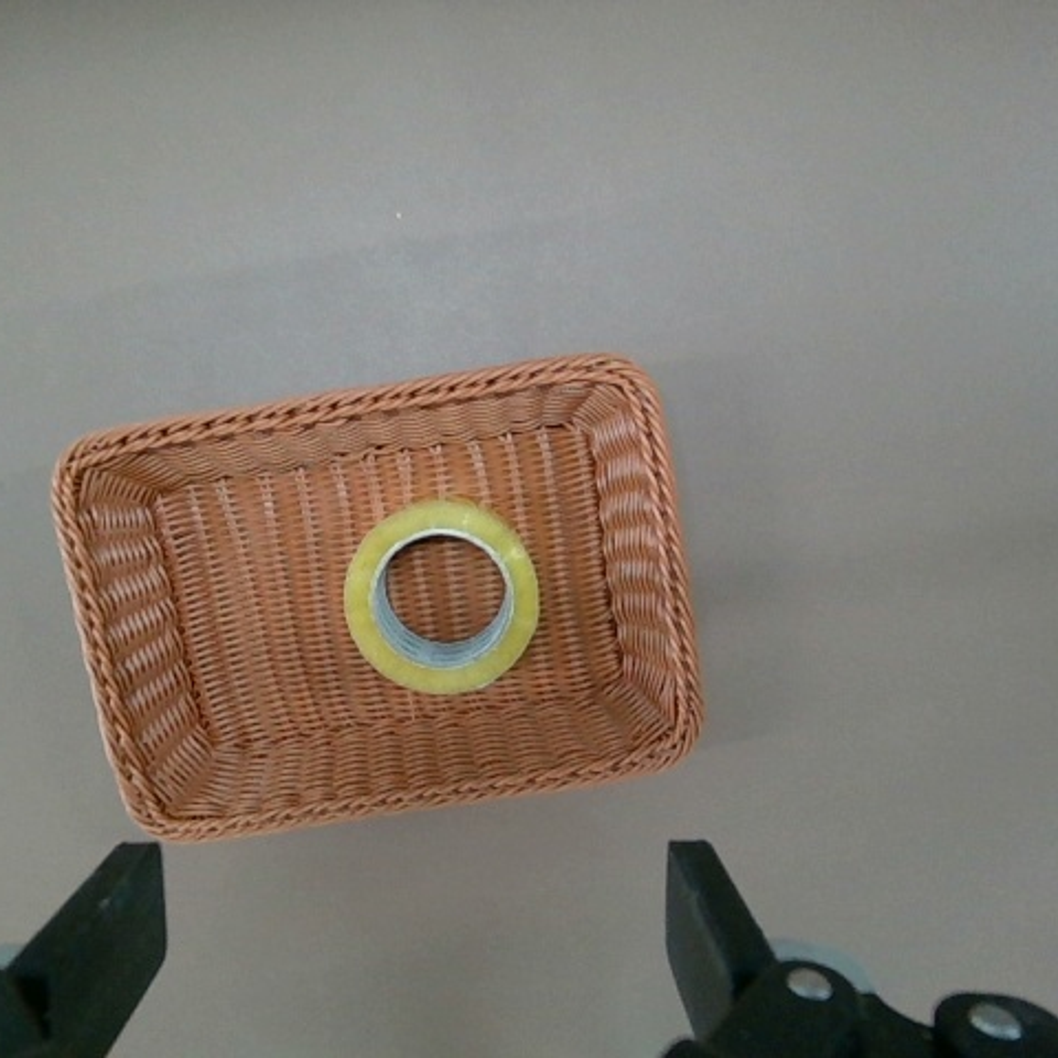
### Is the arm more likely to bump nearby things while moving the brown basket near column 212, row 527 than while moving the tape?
Yes.

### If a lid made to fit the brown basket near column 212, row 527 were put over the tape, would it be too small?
No.

